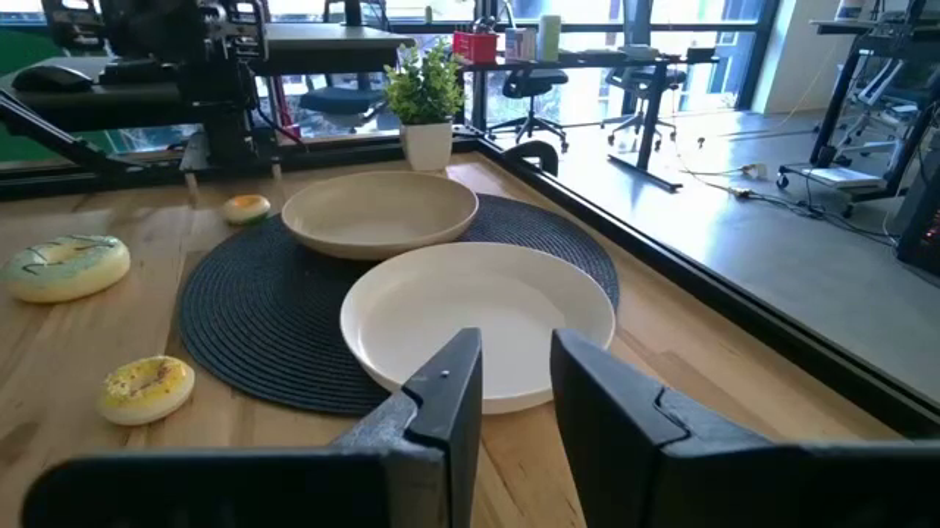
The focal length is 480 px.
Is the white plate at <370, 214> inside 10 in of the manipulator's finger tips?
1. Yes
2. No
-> 2
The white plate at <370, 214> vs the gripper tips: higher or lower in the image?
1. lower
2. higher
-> 2
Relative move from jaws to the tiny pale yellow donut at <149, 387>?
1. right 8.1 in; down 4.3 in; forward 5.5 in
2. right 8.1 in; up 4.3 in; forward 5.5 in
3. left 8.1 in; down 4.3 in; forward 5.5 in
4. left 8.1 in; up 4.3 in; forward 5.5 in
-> 3
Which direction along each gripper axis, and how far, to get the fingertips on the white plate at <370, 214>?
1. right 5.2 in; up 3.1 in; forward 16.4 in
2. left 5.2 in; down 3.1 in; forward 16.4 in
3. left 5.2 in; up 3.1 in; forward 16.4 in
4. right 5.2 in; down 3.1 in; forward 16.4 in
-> 2
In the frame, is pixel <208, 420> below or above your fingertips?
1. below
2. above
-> 1
